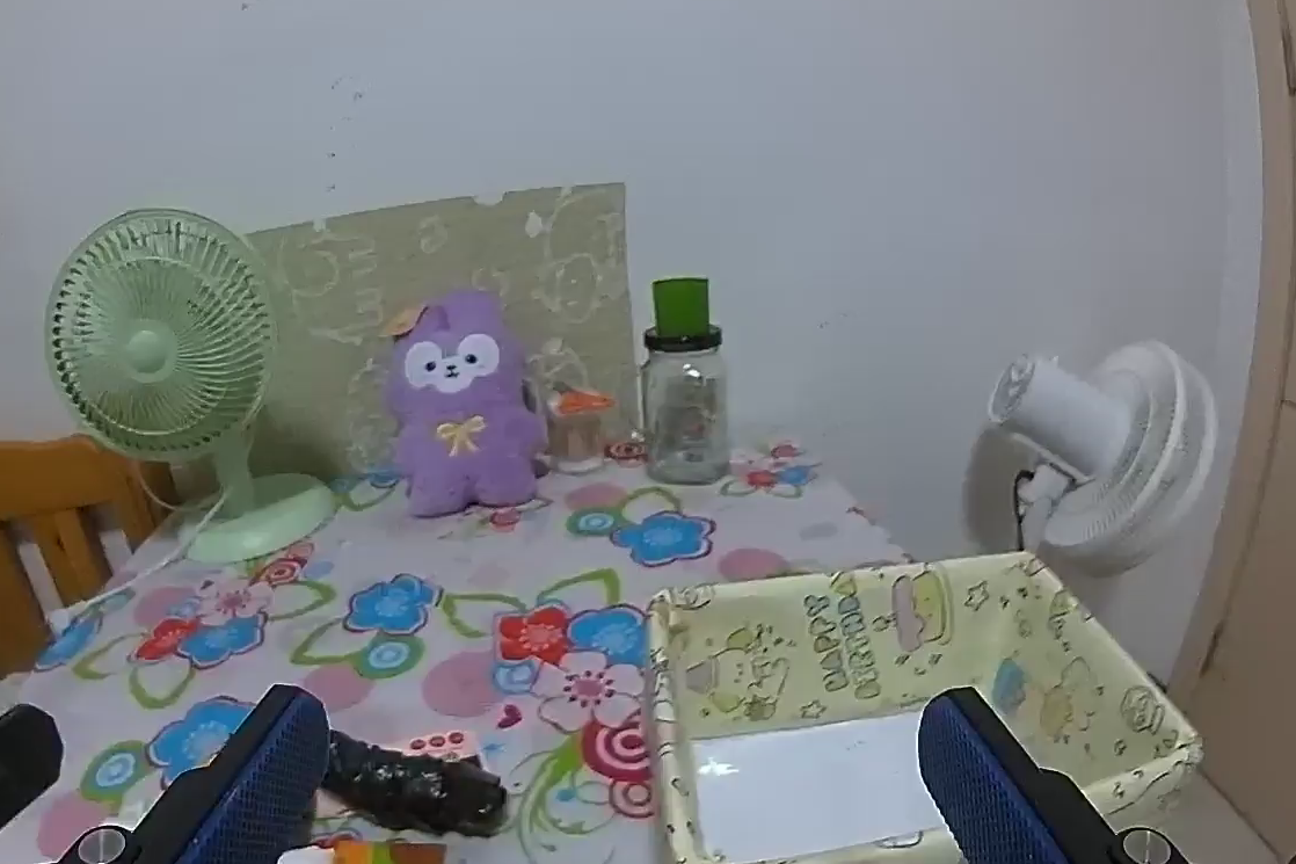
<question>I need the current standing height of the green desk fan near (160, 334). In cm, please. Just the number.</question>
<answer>30.0</answer>
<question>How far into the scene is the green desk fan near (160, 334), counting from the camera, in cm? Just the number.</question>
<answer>46.1</answer>
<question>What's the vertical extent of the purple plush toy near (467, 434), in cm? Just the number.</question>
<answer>16.4</answer>
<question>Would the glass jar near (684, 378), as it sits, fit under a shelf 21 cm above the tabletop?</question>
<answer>Yep</answer>
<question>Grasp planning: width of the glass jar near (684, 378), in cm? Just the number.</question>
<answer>7.7</answer>
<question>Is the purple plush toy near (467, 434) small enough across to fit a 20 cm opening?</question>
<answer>Yep</answer>
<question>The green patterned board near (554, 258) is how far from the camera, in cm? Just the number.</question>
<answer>71.1</answer>
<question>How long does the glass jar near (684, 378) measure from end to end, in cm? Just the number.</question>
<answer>13.6</answer>
